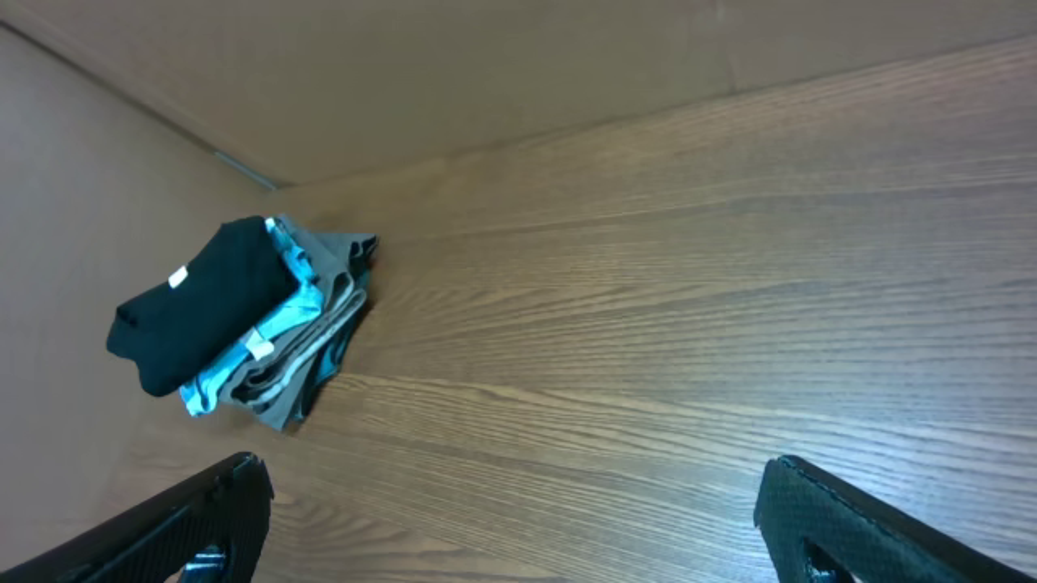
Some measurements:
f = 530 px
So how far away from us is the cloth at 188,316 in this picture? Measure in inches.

26.1 in

